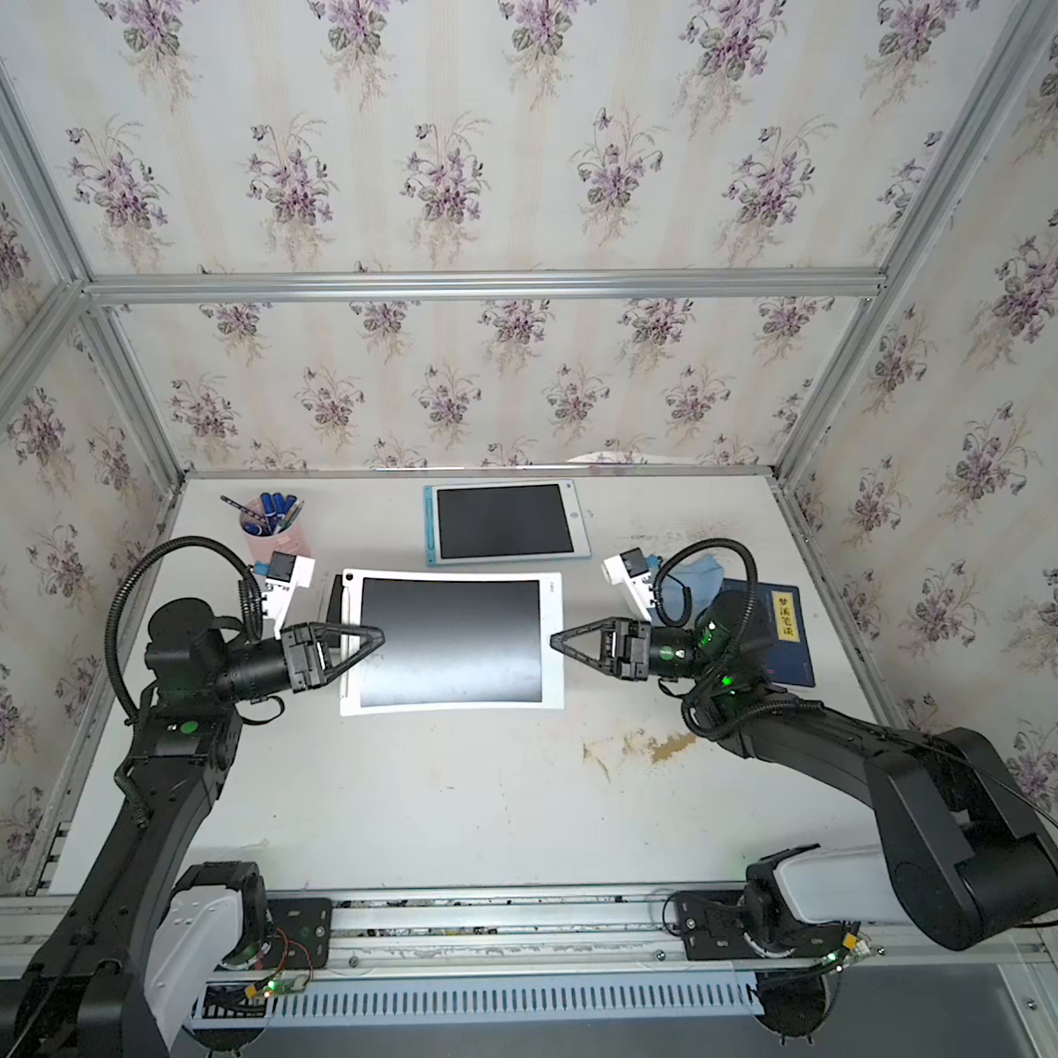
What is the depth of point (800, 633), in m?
1.004
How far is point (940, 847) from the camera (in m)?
0.436
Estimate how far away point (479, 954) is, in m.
0.740
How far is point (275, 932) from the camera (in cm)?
73.7
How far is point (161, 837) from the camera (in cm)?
49.4
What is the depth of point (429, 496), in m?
1.198
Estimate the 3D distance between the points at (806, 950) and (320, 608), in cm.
70.4
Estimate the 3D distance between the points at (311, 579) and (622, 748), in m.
0.504
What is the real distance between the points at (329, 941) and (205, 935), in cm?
21.6
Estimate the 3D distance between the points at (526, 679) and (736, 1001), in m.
0.422
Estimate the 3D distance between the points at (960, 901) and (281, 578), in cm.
60.5
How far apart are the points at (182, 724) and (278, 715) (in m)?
0.106
